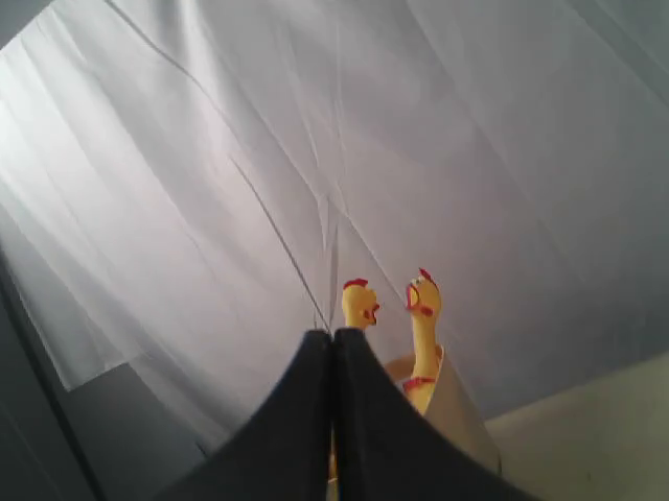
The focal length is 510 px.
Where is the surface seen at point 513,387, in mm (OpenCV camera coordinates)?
(281, 247, 805)

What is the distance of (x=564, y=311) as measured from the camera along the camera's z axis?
0.75 metres

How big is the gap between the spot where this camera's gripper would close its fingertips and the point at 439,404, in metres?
0.42

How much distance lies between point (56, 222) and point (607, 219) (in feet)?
3.42

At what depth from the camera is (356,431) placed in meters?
0.08

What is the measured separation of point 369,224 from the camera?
2.746ft

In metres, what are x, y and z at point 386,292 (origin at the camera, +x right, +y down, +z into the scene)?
(0.088, 0.106, 0.849)

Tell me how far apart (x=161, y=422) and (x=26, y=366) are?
38.0cm

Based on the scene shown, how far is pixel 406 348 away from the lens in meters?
0.86

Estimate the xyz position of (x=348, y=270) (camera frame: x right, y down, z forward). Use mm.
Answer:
(26, 71, 865)

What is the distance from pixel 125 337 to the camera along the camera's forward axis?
1130 mm

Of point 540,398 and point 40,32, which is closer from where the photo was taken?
point 540,398

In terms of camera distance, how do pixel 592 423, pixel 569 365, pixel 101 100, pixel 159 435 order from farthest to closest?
pixel 159 435 → pixel 101 100 → pixel 569 365 → pixel 592 423

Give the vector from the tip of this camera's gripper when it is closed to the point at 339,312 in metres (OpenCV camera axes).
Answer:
(0.011, 0.113, 0.767)

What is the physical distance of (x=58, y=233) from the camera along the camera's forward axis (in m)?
1.11

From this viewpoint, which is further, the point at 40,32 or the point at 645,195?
the point at 40,32

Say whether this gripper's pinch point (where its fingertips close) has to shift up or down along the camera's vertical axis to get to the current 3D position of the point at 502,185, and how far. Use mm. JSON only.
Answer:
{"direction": "up", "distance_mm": 95}

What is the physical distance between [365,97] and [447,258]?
0.920 ft

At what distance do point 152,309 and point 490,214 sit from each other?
2.276ft

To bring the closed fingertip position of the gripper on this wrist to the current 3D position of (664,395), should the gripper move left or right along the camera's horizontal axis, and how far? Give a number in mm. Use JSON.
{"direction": "right", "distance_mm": 348}

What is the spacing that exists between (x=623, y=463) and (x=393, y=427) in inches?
20.43

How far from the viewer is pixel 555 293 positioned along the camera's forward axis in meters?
0.75

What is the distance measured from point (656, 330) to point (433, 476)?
788 millimetres

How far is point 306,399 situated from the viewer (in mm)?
85

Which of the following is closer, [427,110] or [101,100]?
[427,110]

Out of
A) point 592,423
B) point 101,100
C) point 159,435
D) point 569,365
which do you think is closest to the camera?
point 592,423

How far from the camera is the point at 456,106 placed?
74.6cm
